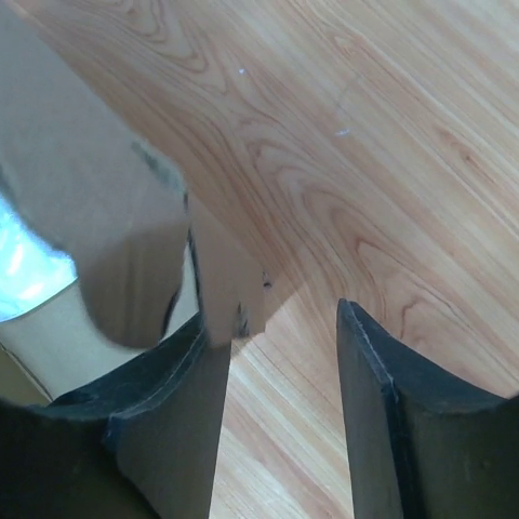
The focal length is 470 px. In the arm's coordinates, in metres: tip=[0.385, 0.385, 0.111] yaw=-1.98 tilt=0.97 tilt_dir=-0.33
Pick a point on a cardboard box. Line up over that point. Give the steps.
Cardboard box: at (2, 108)
Going straight down, the gripper lands at: (294, 308)
Error right in the image ≈ -0.043 m
Error up in the image ≈ 0.044 m
Image right, in the arm's axes = (cos(yaw), sin(yaw)) = (cos(-1.98), sin(-1.98)) = (-0.398, -0.917)
Image up, in the arm's axes = (-sin(yaw), cos(yaw)) = (0.917, -0.398)
Move = error right · image right + error up · image up = -0.043 · (-0.398, -0.917) + 0.044 · (0.917, -0.398) = (0.057, 0.022) m
Target = tip + move = (0.385, 0.385) + (0.057, 0.022) = (0.442, 0.407) m
Distance to move = √(0.057² + 0.022²) = 0.061 m
Lined up before the move (within 0.02 m)? 0.061 ≥ 0.02, so no
